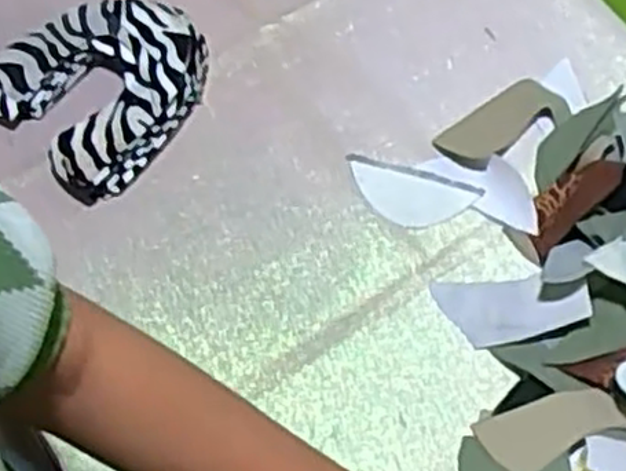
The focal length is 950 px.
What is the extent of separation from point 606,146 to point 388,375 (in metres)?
0.256

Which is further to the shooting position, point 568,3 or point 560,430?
point 568,3

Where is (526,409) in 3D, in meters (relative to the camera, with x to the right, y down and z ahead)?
(0.148, 0.121, 0.659)

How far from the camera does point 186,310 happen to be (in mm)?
736

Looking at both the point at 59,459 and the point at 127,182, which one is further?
the point at 127,182

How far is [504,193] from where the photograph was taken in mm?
778

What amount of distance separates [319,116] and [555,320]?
0.261 meters

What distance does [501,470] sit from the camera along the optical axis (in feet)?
2.045

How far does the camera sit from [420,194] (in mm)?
781

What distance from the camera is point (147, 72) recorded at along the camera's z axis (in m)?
0.793

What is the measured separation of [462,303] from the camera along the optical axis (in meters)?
0.732

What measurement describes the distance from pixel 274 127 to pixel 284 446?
401 mm

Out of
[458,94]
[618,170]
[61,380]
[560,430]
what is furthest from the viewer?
[458,94]

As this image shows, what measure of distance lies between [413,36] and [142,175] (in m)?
0.278

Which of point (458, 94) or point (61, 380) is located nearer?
point (61, 380)

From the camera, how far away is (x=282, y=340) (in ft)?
2.396

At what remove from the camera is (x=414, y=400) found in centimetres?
71.0

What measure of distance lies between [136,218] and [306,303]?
157 mm

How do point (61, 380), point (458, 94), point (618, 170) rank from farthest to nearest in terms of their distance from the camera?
point (458, 94), point (618, 170), point (61, 380)

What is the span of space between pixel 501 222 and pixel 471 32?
0.633 ft

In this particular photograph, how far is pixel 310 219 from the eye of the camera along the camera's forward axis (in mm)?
769

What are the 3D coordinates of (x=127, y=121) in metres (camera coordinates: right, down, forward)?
(-0.152, -0.093, 0.773)

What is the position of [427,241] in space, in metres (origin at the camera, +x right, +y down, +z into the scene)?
(0.092, 0.005, 0.768)
